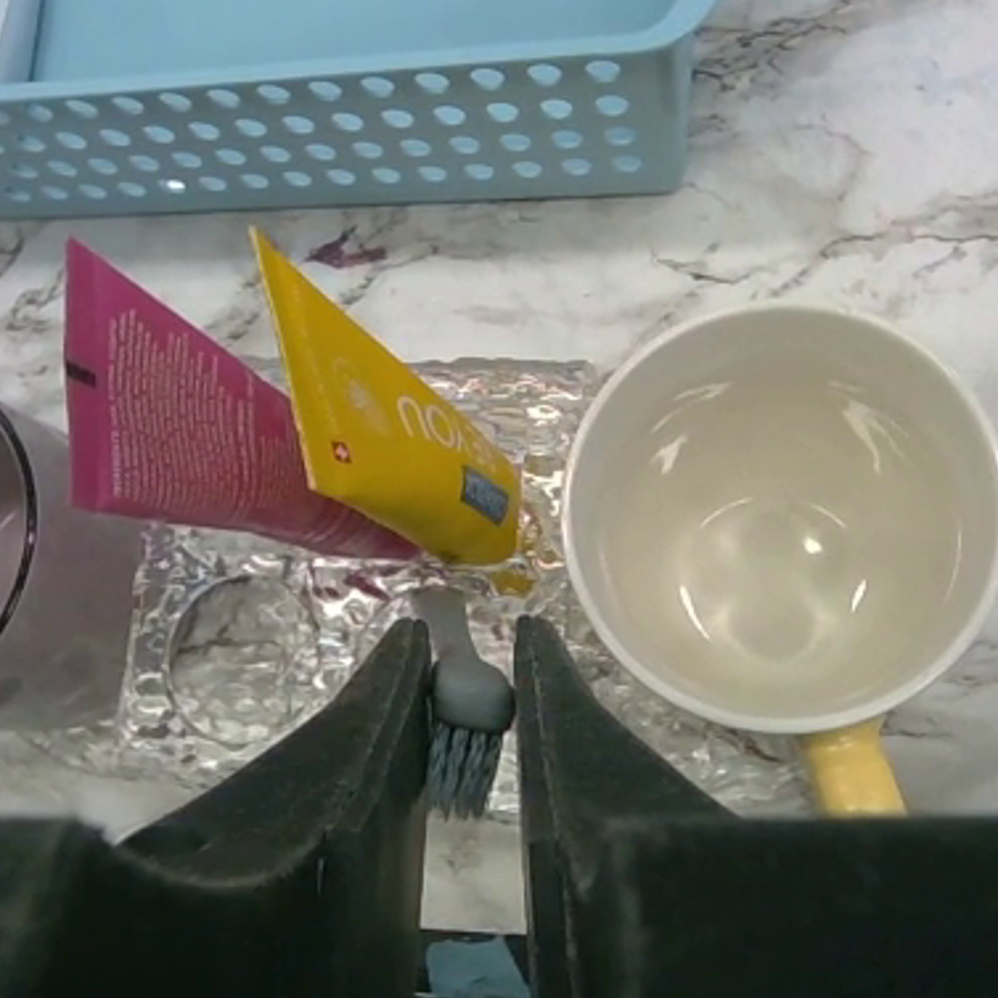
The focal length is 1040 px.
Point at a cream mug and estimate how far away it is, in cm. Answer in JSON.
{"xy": [787, 506], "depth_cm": 28.3}
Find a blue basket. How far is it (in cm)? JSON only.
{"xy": [263, 41], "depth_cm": 36.8}
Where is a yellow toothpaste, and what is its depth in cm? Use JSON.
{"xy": [393, 451], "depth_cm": 18.2}
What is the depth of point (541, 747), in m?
0.096
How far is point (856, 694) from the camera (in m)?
0.187
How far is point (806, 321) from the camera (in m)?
0.197
